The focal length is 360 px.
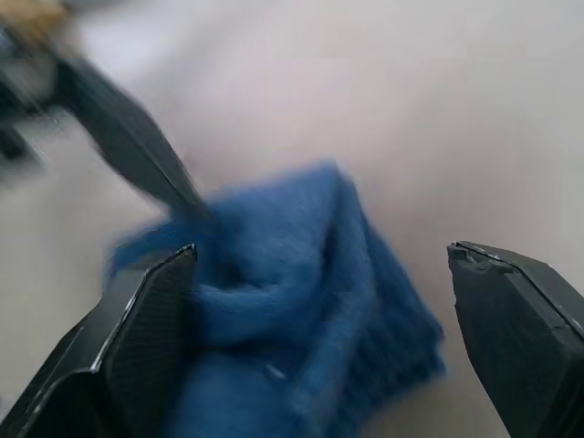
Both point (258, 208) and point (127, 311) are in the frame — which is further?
point (258, 208)

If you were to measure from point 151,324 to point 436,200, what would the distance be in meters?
0.11

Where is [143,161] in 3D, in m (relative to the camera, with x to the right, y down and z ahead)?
(-0.048, -0.019, 0.119)

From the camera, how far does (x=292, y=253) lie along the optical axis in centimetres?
9.3

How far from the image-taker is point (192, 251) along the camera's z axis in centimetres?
9.7

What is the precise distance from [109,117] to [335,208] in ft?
0.26

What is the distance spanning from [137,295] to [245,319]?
28mm

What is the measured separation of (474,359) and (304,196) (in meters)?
0.06

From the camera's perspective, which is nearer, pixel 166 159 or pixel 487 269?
pixel 487 269

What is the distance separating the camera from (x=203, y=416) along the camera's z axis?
0.07m

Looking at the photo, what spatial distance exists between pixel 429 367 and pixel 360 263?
0.125 ft

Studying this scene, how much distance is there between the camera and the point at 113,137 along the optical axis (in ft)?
0.39

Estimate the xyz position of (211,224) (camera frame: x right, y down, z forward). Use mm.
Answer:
(-23, 2, 111)

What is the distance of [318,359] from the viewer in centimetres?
8.3

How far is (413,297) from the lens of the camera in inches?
4.37

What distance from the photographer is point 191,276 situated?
0.10 m

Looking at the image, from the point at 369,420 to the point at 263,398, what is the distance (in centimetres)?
4.0

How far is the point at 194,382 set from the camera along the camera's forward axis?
8.0cm

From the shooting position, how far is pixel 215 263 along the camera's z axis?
0.10 metres

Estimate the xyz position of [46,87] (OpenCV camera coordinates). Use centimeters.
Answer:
(-8.1, -4.4, 12.0)

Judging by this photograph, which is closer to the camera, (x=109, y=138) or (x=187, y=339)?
(x=187, y=339)
